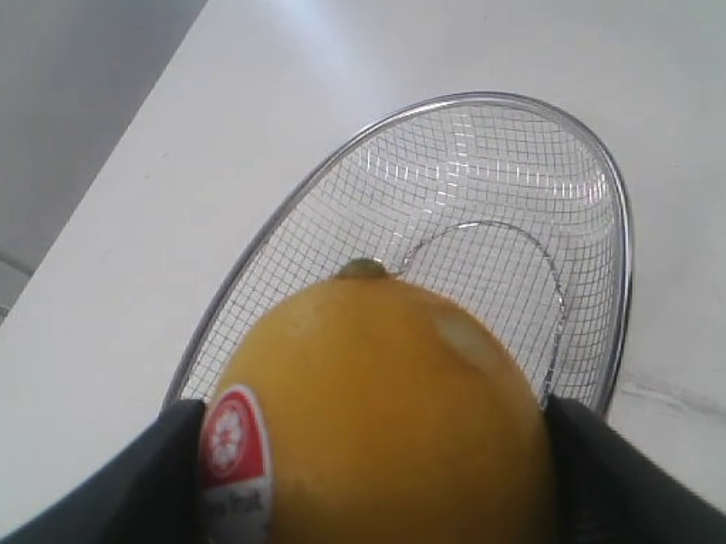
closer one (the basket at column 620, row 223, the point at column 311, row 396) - the point at column 311, row 396
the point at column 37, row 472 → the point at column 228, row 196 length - 9.2 in
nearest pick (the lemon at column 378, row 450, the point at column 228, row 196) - the lemon at column 378, row 450
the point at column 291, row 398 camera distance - 3.7 in
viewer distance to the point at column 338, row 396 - 3.6 in
